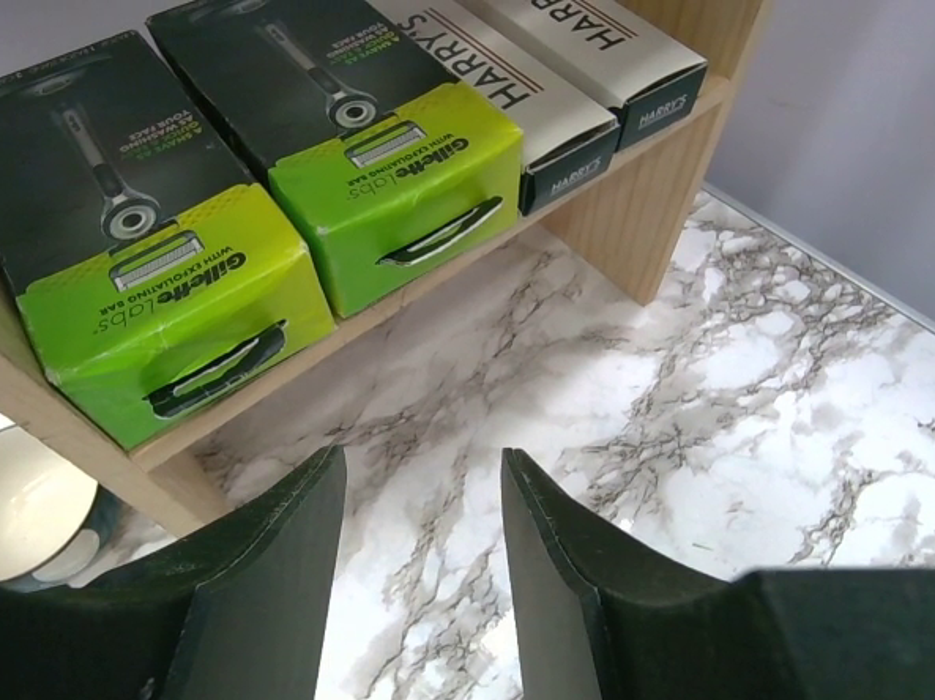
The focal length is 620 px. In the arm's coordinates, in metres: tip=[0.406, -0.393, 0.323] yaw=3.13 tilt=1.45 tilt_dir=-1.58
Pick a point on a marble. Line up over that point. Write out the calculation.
Marble: at (751, 418)
Spot straight below the gripper: (448, 665)
Error right in the image ≈ 0.237 m
Error up in the image ≈ 0.174 m
Image right, in the arm's axes = (cos(yaw), sin(yaw)) = (cos(3.13), sin(3.13)) = (-1.000, 0.012)
Image up, in the arm's axes = (-sin(yaw), cos(yaw)) = (-0.012, -1.000)
Move = error right · image right + error up · image up = 0.237 · (-1.000, 0.012) + 0.174 · (-0.012, -1.000) = (-0.239, -0.171) m
Goal = tip + move = (0.406, -0.393) + (-0.239, -0.171) = (0.167, -0.564) m
Length of the move = √((-0.239)² + (-0.171)²) = 0.294 m
Lined up to begin with (within 0.02 m)? 0.294 ≥ 0.02, so no
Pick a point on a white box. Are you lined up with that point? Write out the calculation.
White box: at (573, 134)
Spot straight below the gripper: (448, 665)
Error right in the image ≈ 0.062 m
Error up in the image ≈ 0.181 m
Image right, in the arm's axes = (cos(yaw), sin(yaw)) = (cos(3.13), sin(3.13)) = (-1.000, 0.012)
Image up, in the arm's axes = (-sin(yaw), cos(yaw)) = (-0.012, -1.000)
Move = error right · image right + error up · image up = 0.062 · (-1.000, 0.012) + 0.181 · (-0.012, -1.000) = (-0.064, -0.180) m
Goal = tip + move = (0.406, -0.393) + (-0.064, -0.180) = (0.342, -0.573) m
Length of the move = √((-0.064)² + (-0.180)²) = 0.191 m
Lined up (within 0.02 m)? 0.191 ≥ 0.02, so no
